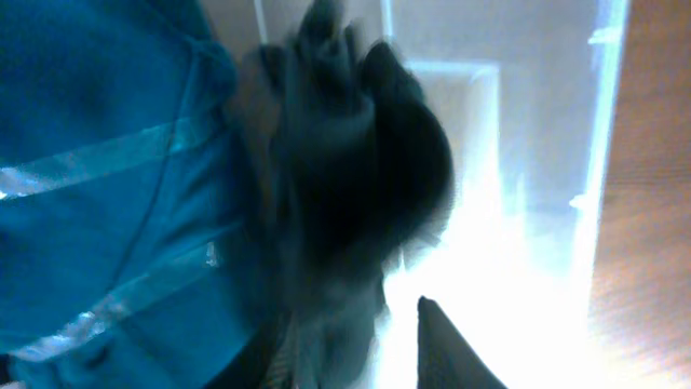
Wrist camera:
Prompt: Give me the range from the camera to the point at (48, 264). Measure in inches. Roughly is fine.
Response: 5 in

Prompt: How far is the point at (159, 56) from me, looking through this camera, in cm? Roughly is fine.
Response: 14 cm

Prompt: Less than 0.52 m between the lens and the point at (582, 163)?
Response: yes

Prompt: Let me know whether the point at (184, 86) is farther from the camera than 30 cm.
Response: no

